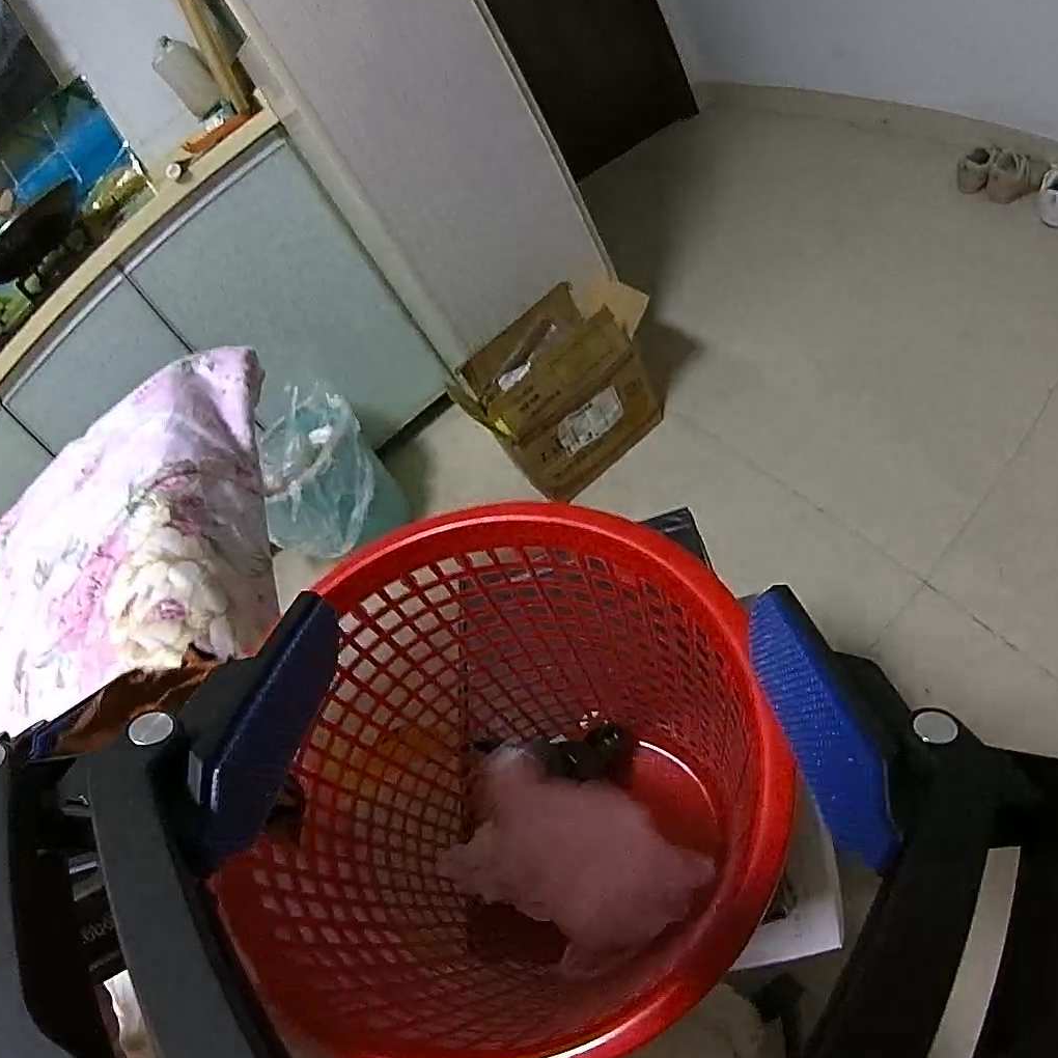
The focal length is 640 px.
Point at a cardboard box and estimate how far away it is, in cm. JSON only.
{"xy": [563, 389], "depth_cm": 101.7}
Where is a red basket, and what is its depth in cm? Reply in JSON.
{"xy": [506, 618], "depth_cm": 26.5}
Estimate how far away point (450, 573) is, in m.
0.252
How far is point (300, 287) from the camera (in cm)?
113.0
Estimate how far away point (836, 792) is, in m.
0.074
